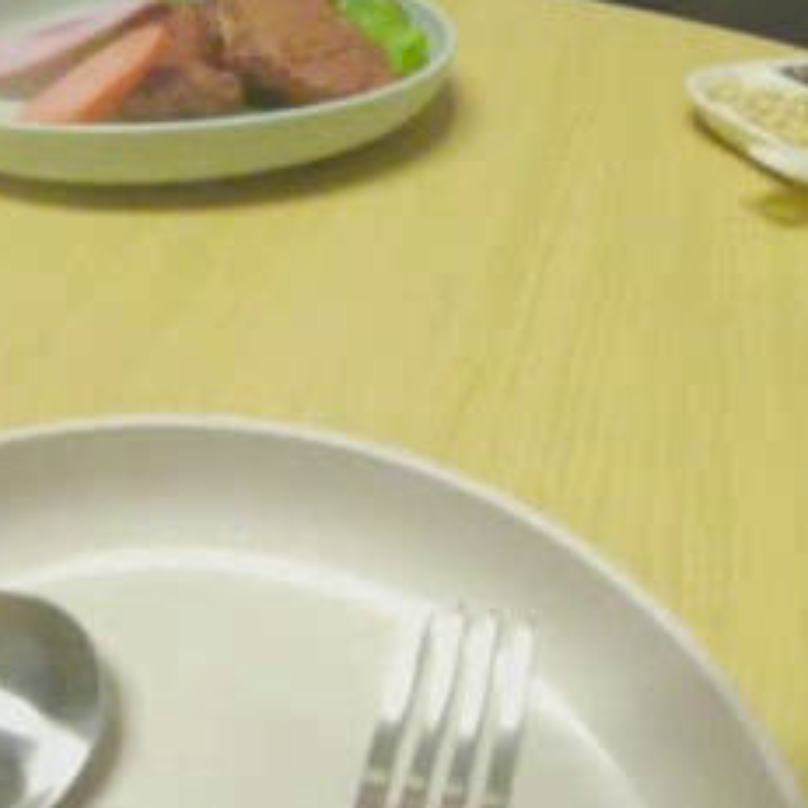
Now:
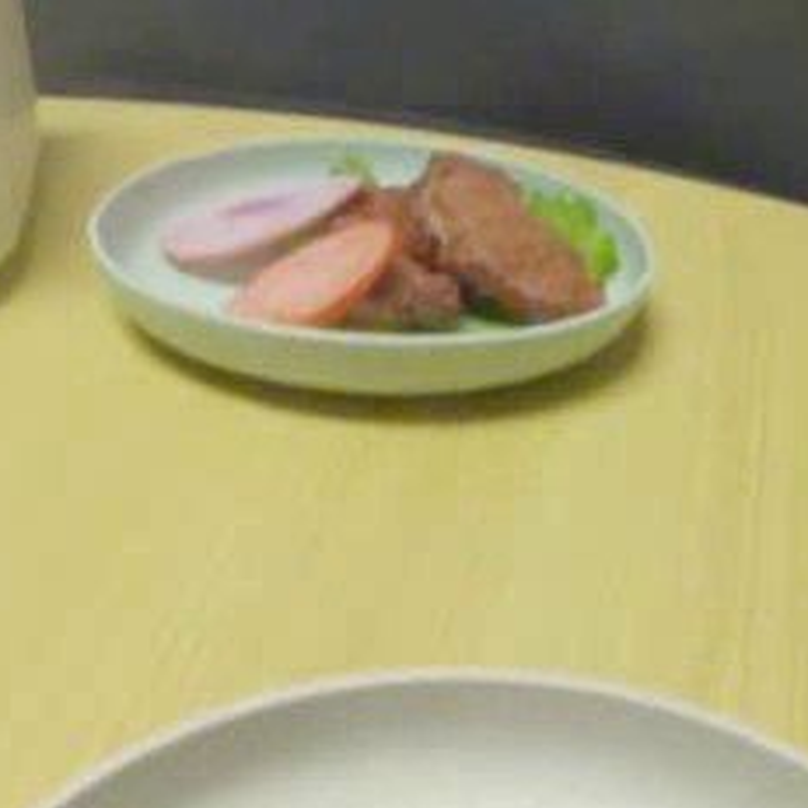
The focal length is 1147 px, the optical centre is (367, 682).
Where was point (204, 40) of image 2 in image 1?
out of view
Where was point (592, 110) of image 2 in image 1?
out of view
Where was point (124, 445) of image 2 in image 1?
out of view
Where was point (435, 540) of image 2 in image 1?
[182, 320]
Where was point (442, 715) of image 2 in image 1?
[132, 474]
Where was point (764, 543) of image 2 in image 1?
[539, 314]
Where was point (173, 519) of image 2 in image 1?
out of view
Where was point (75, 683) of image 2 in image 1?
out of view
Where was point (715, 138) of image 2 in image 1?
out of view
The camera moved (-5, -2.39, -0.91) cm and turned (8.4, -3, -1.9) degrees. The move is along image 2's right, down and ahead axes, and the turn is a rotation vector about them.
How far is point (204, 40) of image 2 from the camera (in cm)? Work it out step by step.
In image 1: out of view, so can't triangulate
Estimated depth ≈ 66.5 cm
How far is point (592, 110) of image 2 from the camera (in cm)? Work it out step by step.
In image 1: out of view, so can't triangulate
Estimated depth ≈ 63.2 cm
